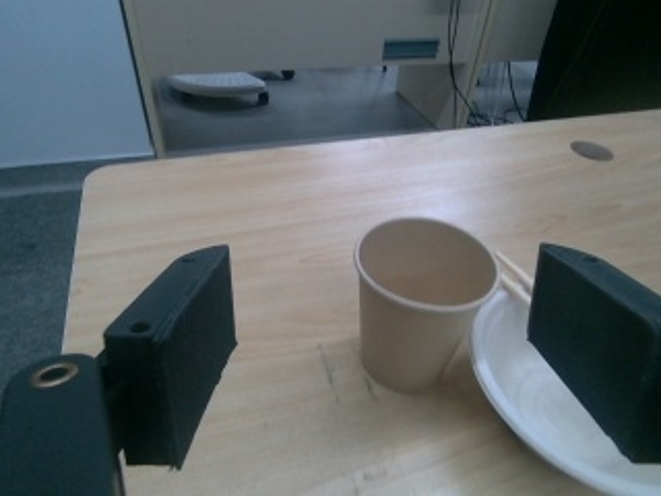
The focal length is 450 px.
farther target (the point at (536, 441), the point at (653, 34))	The point at (653, 34).
the point at (58, 224) depth from viewpoint	4 feet.
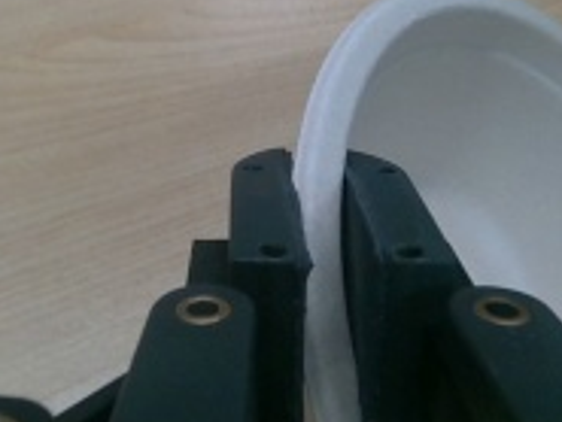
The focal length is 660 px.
farther target (the point at (435, 274), the point at (202, 165))	The point at (202, 165).
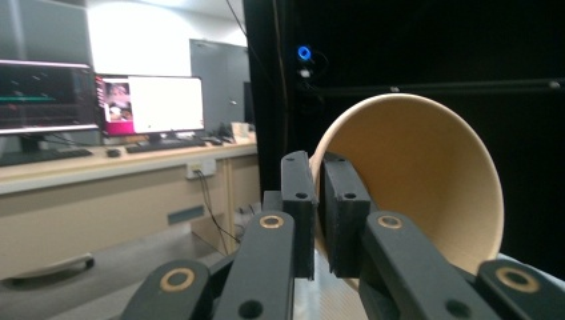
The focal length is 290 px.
farther target (the point at (308, 74), the point at (472, 74))	The point at (308, 74).
